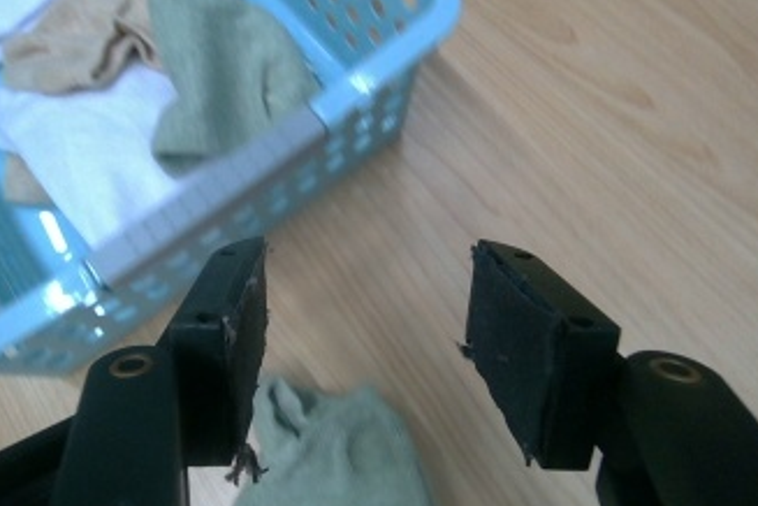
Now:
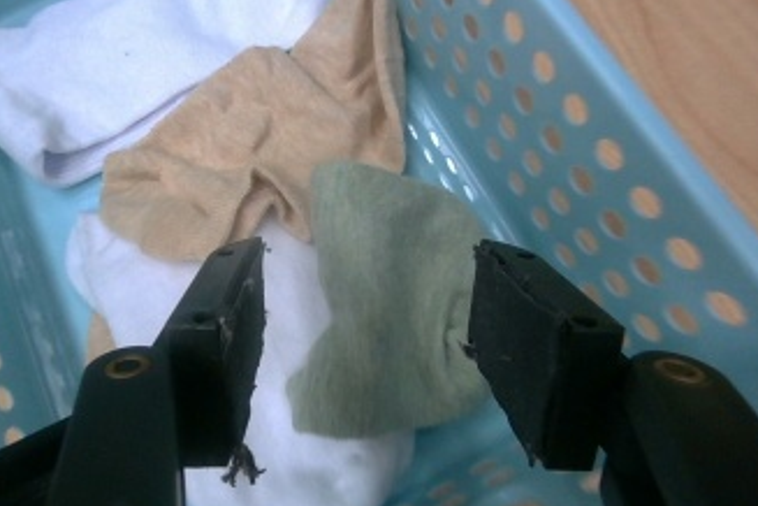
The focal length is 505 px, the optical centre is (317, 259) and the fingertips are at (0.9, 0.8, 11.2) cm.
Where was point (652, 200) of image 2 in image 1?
out of view
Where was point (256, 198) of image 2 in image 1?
[120, 41]
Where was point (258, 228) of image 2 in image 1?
[126, 65]
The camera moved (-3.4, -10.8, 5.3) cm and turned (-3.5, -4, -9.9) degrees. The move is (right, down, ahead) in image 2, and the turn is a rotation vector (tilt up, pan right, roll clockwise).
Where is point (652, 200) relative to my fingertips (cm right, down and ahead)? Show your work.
Same point in image 1: out of view, so can't triangulate
Estimated depth ≈ 12.3 cm
Right of the camera = (x - centre x) * depth / focal length = (652 - 317) * 12.3 / 505 = 8.2 cm
Down from the camera = (y - centre y) * depth / focal length = (200 - 259) * 12.3 / 505 = -1.4 cm
From the fingertips = (right, down, depth) - fingertips = (8.2, -1.4, 12.3) - (0.9, 0.8, 11.2) = (7.3, -2.2, 1.1) cm
Would closing now pinch that exact spot? no
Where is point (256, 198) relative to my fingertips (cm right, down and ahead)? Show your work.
Same point in image 1: (120, 41)
Lens distortion: small
Without the rotation = (120, 41) rotated by (3.5, 4, 9.9) degrees = (197, -19)
Disparity in y = -19 - 198 = -217 px
Pixels from centre = -19 - 259 = -278 px
Depth = (focal length * move down - pixels from centre * move ahead) / disparity = (505 * (-10.8) - (-278) * 5.3) / (-217) = (-5454 - (-1473.4)) / (-217) = -3980.6 / (-217) = 18.3 cm
Right of the camera = (x - centre x) * depth / focal length = (256 - 317) * 18.3 / 505 = -2.2 cm
Down from the camera = (y - centre y) * depth / focal length = (198 - 259) * 18.3 / 505 = -2.2 cm
From the fingertips = (right, down, depth) - fingertips = (-2.2, -2.2, 18.3) - (0.9, 0.8, 11.2) = (-3.1, -3.0, 7.1) cm
Would closing now pinch that exact spot? no
